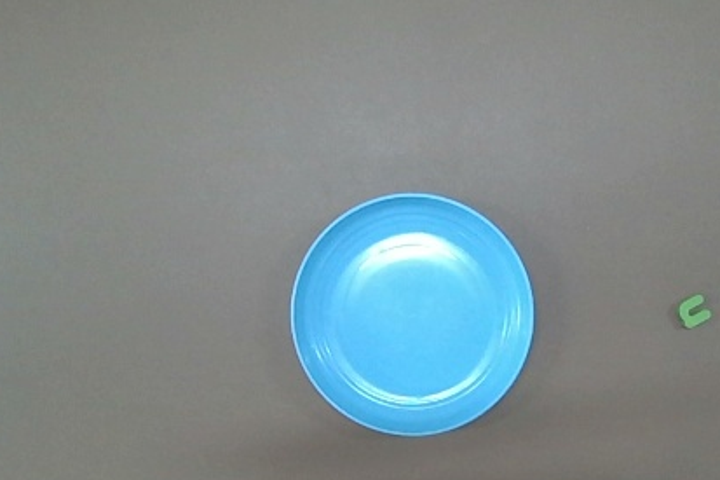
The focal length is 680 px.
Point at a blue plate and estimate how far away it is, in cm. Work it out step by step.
Location: (412, 306)
Endpoints: (412, 194), (412, 435)
Span in pixels = 435 - 194 = 241 px
Real span ≈ 19.8 cm
Distance = focal length * real span / span in pixels = 680 * 19.8 / 241 = 55.9 cm
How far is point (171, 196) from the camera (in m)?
0.563
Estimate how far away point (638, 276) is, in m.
0.572
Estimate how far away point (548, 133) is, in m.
0.559
